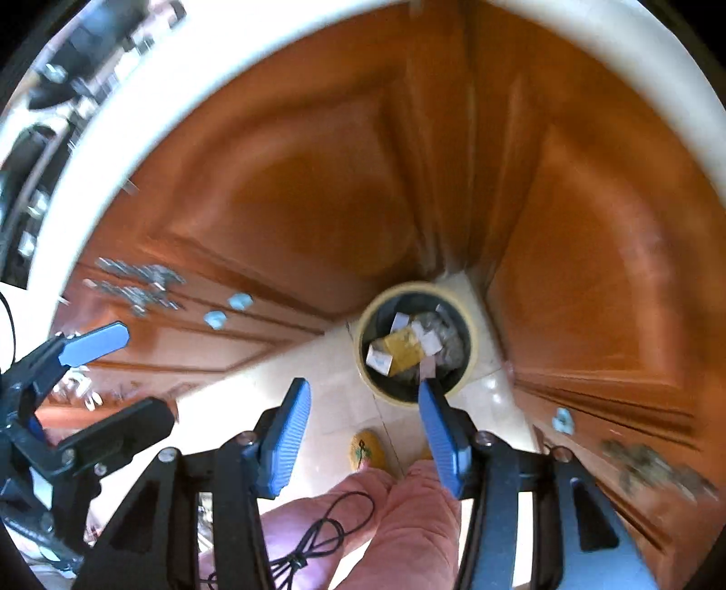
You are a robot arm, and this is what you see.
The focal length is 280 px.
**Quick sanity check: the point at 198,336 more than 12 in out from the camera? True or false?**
true

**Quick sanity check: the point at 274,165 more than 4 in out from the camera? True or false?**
true

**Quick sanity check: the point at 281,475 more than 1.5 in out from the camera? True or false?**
true

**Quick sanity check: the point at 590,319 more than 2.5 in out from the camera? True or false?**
true

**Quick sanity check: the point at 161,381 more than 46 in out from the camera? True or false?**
false

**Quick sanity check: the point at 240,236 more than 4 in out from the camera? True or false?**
true

